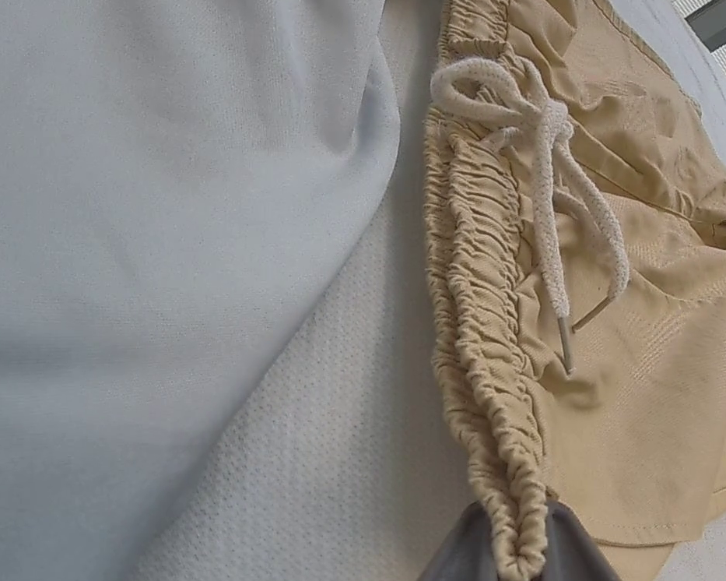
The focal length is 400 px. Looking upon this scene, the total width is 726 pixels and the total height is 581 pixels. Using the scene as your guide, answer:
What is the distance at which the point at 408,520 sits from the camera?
0.104m

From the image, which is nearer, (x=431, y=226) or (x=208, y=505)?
(x=208, y=505)

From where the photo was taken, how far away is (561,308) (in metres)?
0.117

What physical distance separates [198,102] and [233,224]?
0.096 feet

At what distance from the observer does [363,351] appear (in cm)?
11.6

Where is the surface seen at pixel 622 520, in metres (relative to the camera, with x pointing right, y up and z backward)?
(0.098, -0.096, -0.126)

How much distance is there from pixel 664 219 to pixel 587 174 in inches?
3.36

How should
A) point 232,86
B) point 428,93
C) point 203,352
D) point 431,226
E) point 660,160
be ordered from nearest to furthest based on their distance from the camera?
1. point 203,352
2. point 232,86
3. point 431,226
4. point 428,93
5. point 660,160

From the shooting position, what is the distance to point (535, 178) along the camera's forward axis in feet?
0.391

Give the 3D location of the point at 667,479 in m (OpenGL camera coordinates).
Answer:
(0.137, -0.093, -0.142)

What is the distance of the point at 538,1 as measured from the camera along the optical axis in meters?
0.165

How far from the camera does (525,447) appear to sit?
0.080m

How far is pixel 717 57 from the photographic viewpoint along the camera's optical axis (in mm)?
936

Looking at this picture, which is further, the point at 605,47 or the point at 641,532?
the point at 605,47

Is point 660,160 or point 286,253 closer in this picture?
point 286,253

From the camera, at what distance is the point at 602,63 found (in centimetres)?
20.0

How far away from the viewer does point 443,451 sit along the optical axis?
115 millimetres

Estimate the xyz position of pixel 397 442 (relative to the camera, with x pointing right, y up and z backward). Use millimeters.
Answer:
(8, -42, -110)

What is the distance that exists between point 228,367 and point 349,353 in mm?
46

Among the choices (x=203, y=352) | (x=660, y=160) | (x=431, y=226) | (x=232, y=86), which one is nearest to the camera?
(x=203, y=352)

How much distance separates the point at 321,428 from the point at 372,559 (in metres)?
0.037

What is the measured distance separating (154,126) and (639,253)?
0.214 metres

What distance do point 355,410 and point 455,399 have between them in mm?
29
